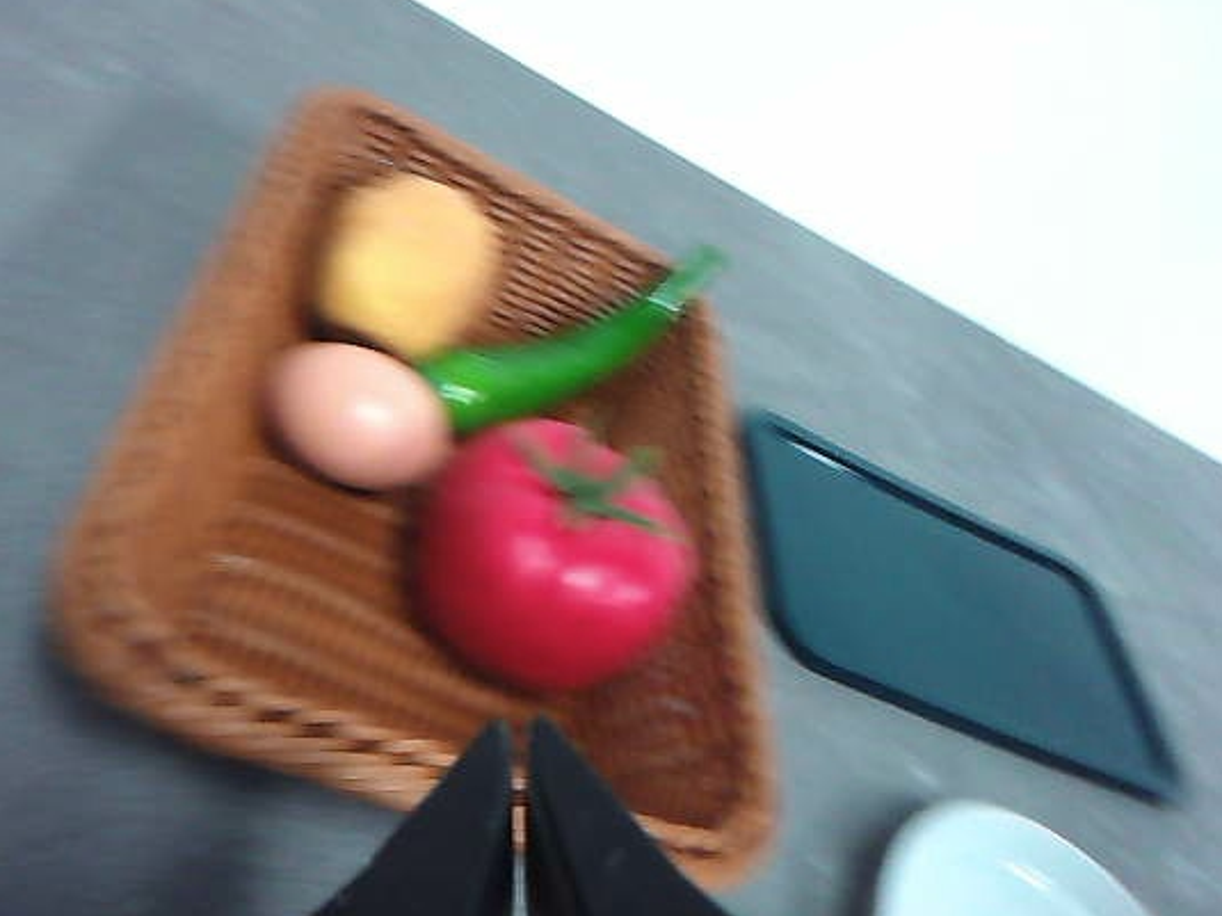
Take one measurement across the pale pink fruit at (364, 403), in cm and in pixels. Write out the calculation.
Physical size: about 4.3 cm
Edges: (325, 475), (389, 359)
Size in pixels = sqrt((389 - 325)^2 + (475 - 359)^2) = 132 px
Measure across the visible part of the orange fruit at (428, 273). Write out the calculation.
Physical size: about 6.6 cm
Edges: (332, 225), (487, 303)
Size in pixels = sqrt((487 - 332)^2 + (303 - 225)^2) = 174 px
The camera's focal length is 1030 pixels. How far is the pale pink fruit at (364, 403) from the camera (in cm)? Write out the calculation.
Depth = focal length * physical size / size in pixels = 1030 * 4.3 / 132 = 33.6 cm
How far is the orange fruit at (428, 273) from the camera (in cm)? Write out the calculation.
Depth = focal length * physical size / size in pixels = 1030 * 6.6 / 174 = 39.1 cm
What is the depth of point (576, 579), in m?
0.288
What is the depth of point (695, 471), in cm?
38.3
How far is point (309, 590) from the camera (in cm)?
31.9
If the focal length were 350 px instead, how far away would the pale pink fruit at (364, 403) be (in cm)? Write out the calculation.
Depth = focal length * physical size / size in pixels = 350 * 4.3 / 132 = 11.4 cm
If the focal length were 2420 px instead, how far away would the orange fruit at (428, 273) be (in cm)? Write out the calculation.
Depth = focal length * physical size / size in pixels = 2420 * 6.6 / 174 = 91.8 cm
